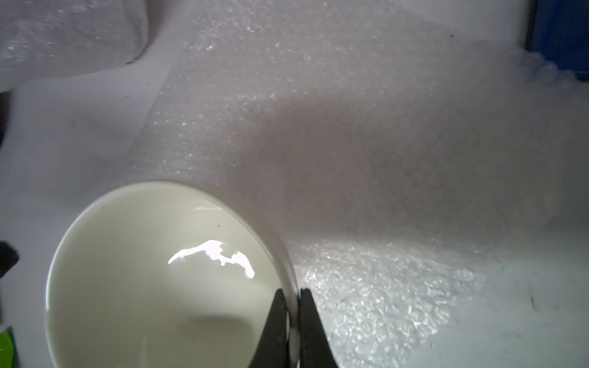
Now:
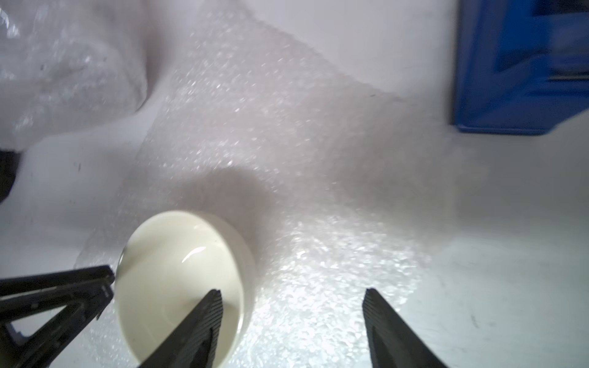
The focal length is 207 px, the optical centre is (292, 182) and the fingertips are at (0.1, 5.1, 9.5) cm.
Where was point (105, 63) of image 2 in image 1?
out of view
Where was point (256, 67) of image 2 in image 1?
[298, 4]
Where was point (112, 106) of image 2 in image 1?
[107, 44]
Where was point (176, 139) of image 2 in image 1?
[198, 92]
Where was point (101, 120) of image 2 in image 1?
[94, 63]
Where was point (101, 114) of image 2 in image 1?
[95, 54]
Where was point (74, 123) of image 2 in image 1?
[65, 63]
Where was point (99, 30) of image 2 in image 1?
out of view
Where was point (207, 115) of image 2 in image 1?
[235, 63]
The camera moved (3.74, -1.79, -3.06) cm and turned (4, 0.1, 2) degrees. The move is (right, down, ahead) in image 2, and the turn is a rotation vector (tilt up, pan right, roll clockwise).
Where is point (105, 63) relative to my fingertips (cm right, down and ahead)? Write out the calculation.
Match in image 1: out of view, so can't triangulate
Estimated depth ≈ 17.5 cm
Right of the camera ≈ -15.9 cm
Down from the camera ≈ -9.5 cm
From the fingertips = (right, down, depth) − fingertips = (-15.9, -9.5, 17.5) − (0.1, 5.1, 9.5) = (-16.0, -14.6, 8.0) cm
Would the fingertips close on that exact spot? no
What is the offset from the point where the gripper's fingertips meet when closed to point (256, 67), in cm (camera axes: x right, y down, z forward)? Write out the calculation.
Match in image 1: (298, 4)
Lens distortion: small
Corrected for the turn = (298, 4) rotated by (-4, -0.1, -2) degrees = (292, 28)
Parallax in y = 28 − 67 = -39 px
Pixels from centre = 28 − 182 = -154 px
Depth = (focal length × move down − pixels from centre × move ahead) ÷ parallax = (207 × (-1.79) − (-154) × (-3.06)) ÷ (-39) = (-370.53 − 471.24) ÷ (-39) = -841.77 ÷ (-39) = 21.6 cm
Right of the camera ≈ -3.7 cm
Down from the camera ≈ -11.2 cm
From the fingertips = (right, down, depth) − fingertips = (-3.7, -11.2, 21.6) − (0.1, 5.1, 9.5) = (-3.8, -16.3, 12.1) cm
Would the fingertips close on that exact spot? no
